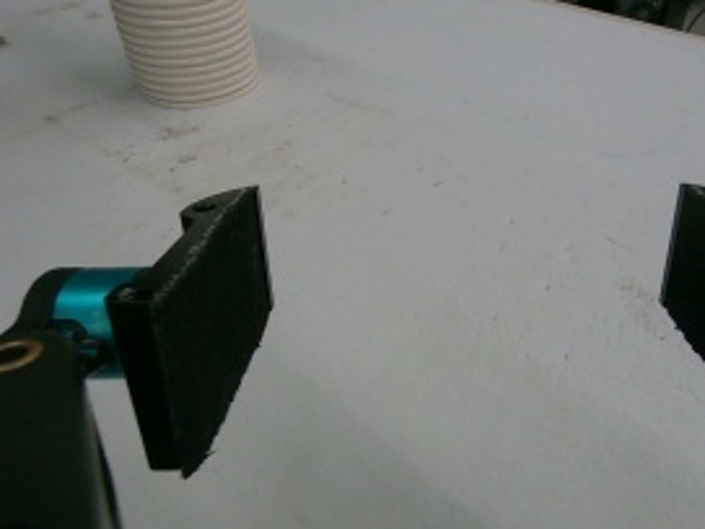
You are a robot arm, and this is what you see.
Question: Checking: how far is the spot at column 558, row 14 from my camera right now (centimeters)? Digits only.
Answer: 43.6

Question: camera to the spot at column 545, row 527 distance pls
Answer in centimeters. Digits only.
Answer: 14.7

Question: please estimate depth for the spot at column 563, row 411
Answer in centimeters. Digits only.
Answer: 17.2

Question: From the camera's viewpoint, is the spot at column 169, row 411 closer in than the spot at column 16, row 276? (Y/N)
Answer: Y

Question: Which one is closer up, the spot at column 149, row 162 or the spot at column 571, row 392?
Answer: spot at column 571, row 392

